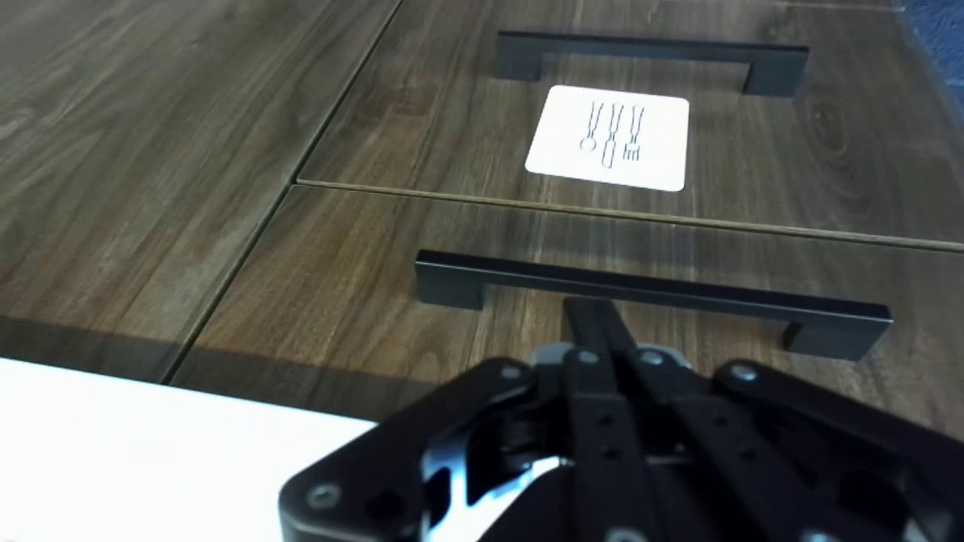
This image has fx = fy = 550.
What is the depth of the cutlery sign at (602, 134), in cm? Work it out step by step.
Actual span ≈ 10.3 cm
Endpoints: (537, 126), (687, 146)
Span in pixels = √((687 - 537)² + (146 - 126)²) = 151 px
Depth = focal length · actual span / span in pixels = 550 · 10.3 / 151 = 37.5 cm
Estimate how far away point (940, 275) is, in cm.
29.6
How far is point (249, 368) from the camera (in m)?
0.279
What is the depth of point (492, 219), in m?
0.338
